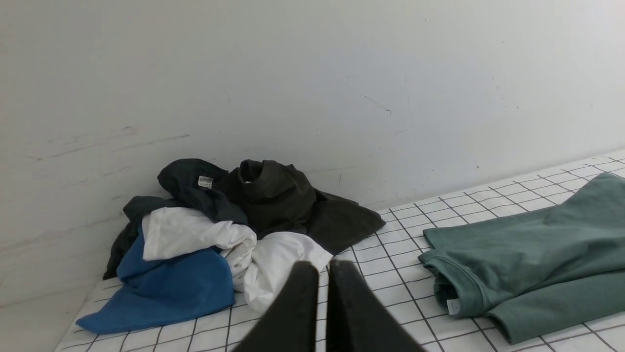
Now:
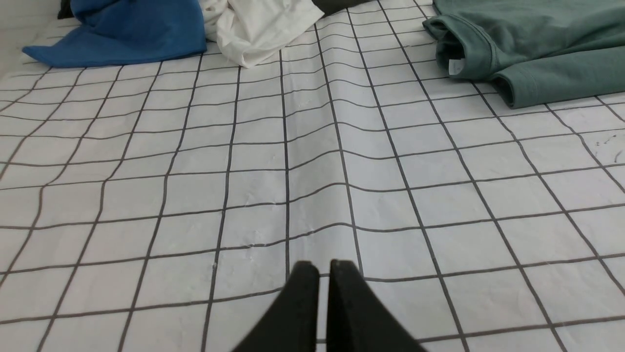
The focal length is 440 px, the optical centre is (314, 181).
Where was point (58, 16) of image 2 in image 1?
[104, 277]
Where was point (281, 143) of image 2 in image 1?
out of view
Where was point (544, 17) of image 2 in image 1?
[519, 254]
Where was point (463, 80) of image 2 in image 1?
[463, 317]
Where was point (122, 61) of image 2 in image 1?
[162, 322]
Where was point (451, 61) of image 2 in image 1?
[448, 301]
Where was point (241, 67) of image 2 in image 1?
hidden
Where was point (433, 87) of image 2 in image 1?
[439, 326]
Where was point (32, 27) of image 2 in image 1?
[80, 289]
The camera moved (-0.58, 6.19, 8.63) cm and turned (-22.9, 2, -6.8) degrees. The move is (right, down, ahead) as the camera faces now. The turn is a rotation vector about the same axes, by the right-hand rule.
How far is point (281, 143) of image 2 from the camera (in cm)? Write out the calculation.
Same point in image 1: out of view, so can't triangulate
Estimated depth: about 38.7 cm
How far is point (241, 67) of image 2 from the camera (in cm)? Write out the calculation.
Same point in image 1: hidden, so can't triangulate
Estimated depth: about 50.5 cm
